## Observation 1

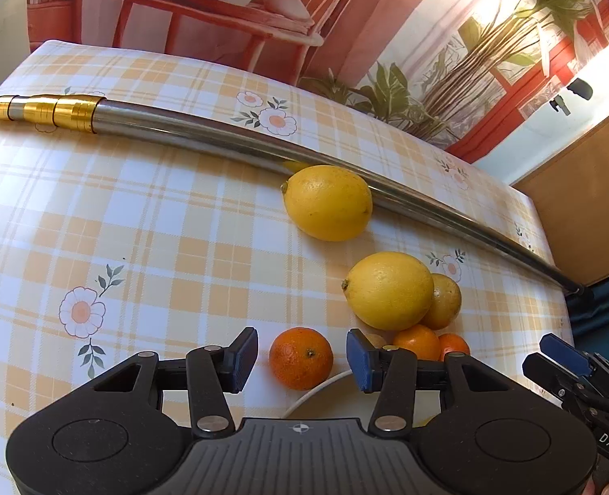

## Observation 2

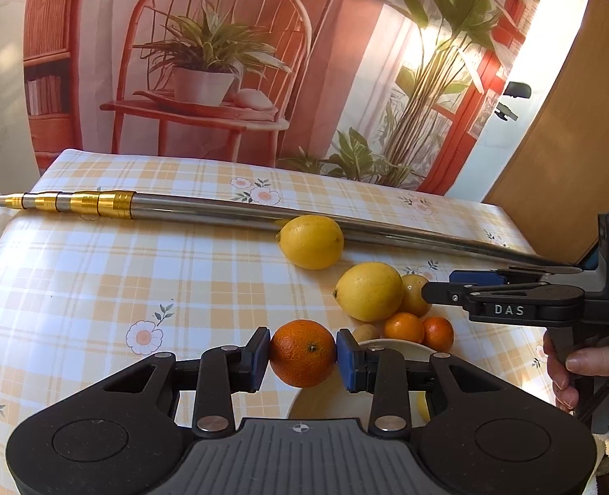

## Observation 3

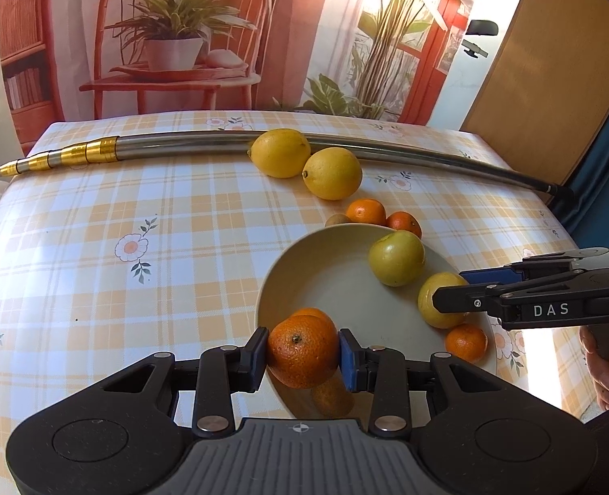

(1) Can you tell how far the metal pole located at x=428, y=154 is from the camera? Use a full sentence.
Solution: In camera coordinates, the metal pole located at x=428, y=154 has a depth of 405 mm.
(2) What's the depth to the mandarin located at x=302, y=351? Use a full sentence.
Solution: The distance between the camera and the mandarin located at x=302, y=351 comes out to 125 mm.
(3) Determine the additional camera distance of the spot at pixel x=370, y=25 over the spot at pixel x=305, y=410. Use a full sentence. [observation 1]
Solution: From the camera, the spot at pixel x=370, y=25 is more distant than the spot at pixel x=305, y=410 by 307 mm.
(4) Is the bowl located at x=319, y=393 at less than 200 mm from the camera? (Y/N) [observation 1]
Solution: Y
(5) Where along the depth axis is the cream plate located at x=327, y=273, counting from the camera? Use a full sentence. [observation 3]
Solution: The cream plate located at x=327, y=273 is at a depth of 247 mm.
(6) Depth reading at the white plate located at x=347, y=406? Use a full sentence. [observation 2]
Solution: Seen from the camera, the white plate located at x=347, y=406 lies at a depth of 212 mm.
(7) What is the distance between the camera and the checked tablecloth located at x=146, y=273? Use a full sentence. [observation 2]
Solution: The camera sees the checked tablecloth located at x=146, y=273 at a depth of 251 mm.
